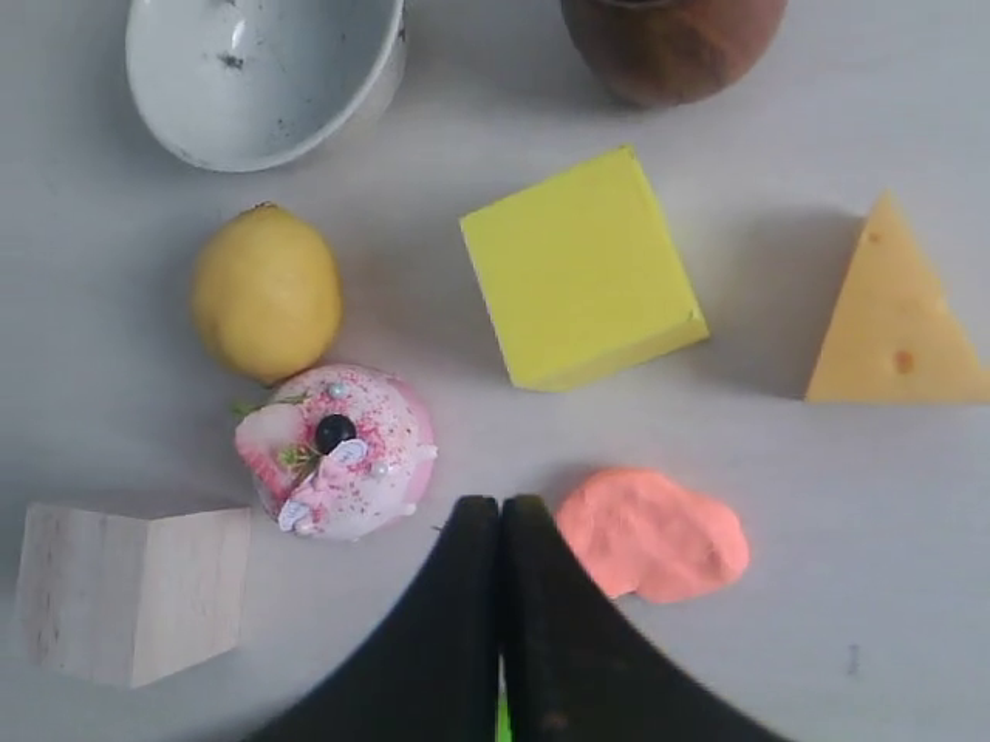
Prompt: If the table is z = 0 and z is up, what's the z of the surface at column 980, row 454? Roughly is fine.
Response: 0 centimeters

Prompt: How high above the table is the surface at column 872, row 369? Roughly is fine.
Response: 3 centimeters

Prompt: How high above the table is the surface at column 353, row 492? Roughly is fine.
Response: 4 centimeters

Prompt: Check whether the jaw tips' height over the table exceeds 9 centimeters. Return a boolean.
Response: true

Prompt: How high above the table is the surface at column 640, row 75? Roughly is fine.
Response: 4 centimeters

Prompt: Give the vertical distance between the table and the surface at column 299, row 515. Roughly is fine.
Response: 4 centimeters

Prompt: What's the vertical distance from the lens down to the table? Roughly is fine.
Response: 29 centimeters

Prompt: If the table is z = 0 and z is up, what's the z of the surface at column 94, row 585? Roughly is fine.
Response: 6 centimeters

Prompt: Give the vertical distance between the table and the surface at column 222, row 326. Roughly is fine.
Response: 5 centimeters

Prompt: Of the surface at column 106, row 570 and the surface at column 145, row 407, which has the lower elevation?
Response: the surface at column 145, row 407

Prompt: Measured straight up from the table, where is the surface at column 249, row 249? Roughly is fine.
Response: 5 centimeters

